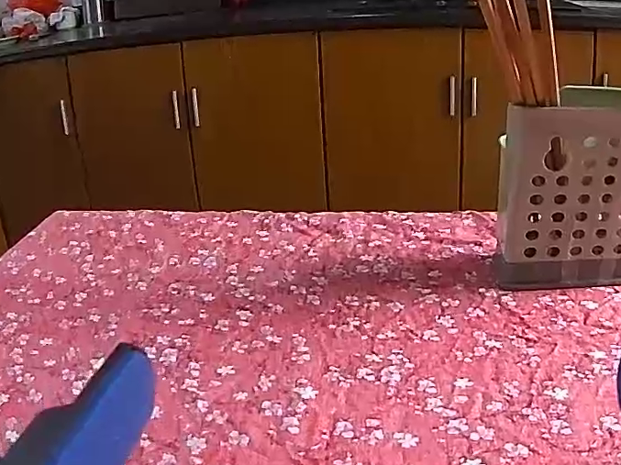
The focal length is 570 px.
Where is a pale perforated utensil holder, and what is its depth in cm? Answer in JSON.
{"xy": [581, 201], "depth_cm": 39.9}
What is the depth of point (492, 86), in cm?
152.1
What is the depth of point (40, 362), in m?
0.326
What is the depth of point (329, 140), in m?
1.562
